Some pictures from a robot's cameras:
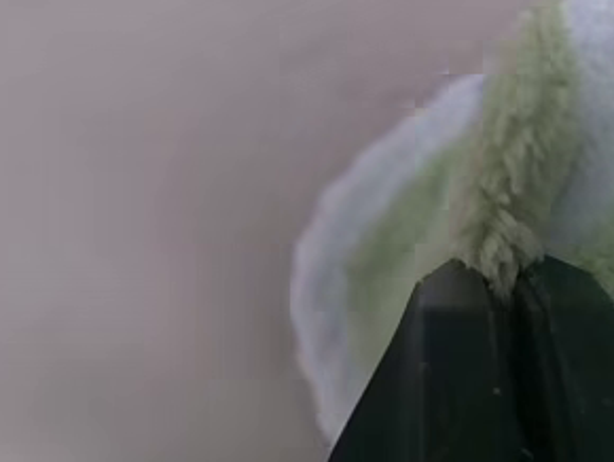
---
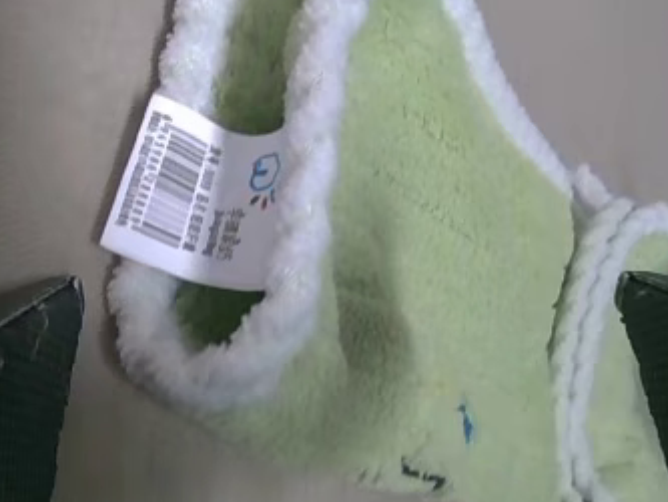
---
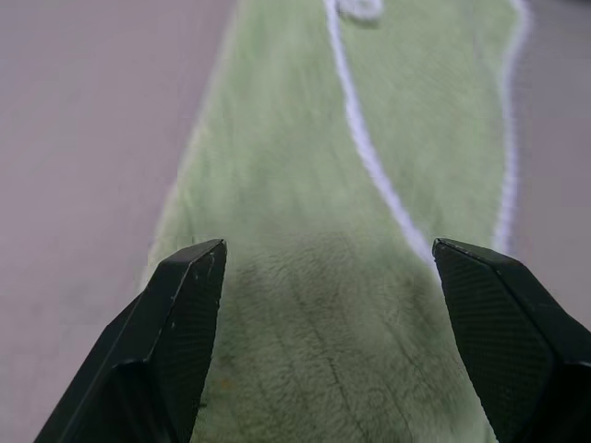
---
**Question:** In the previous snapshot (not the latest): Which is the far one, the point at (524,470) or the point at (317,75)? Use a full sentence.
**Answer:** Looking at the point at (524,470) and the point at (317,75), the one further back is the point at (524,470).

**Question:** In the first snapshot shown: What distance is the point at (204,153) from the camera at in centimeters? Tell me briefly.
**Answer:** The depth at the point at (204,153) is 14.7 cm.

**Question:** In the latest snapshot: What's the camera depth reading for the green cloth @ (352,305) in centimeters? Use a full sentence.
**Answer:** Seen from the camera, the green cloth @ (352,305) lies at a depth of 11.1 cm.

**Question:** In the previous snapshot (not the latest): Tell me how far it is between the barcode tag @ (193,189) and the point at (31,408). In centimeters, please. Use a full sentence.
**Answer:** The vector from the barcode tag @ (193,189) to the point at (31,408) has a length of 4.0 cm.

